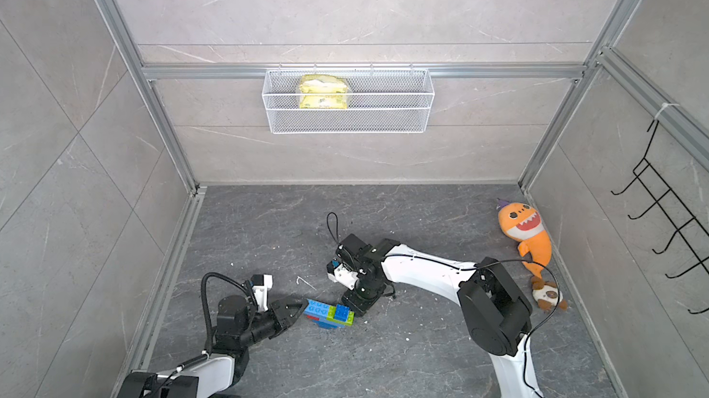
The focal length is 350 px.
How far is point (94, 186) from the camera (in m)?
0.790
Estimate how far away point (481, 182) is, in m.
1.247
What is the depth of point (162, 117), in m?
1.027
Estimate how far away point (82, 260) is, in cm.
75.8
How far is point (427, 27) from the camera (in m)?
0.860
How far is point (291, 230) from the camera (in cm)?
111.1
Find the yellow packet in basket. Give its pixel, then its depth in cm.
(309, 83), 88.0 cm
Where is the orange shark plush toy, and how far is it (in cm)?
(522, 224), 101.9 cm
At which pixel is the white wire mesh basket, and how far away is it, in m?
(294, 101), 0.907 m
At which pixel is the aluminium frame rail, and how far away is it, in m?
(145, 67), 0.930 m
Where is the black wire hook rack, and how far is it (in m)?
(645, 172), 0.773 m
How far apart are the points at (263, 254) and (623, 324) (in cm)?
96.3
